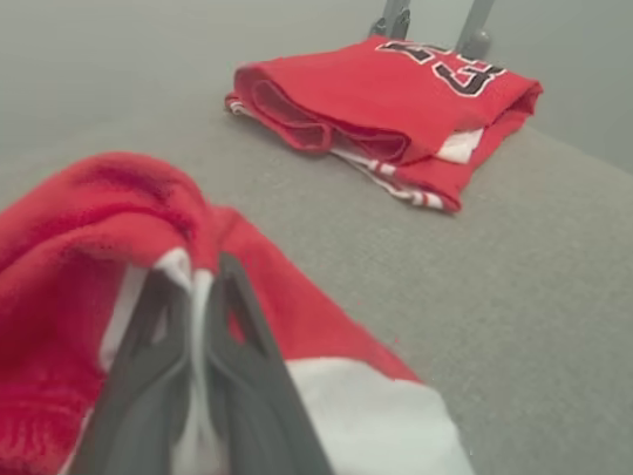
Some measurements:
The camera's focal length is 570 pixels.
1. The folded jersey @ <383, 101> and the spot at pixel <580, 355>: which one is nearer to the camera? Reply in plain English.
It looks like the spot at pixel <580, 355> is nearer.
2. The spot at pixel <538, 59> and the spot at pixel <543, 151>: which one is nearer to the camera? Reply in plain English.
It looks like the spot at pixel <543, 151> is nearer.
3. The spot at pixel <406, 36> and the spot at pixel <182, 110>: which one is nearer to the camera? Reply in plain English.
It looks like the spot at pixel <182, 110> is nearer.
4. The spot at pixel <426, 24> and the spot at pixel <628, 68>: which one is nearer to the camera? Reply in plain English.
It looks like the spot at pixel <628, 68> is nearer.
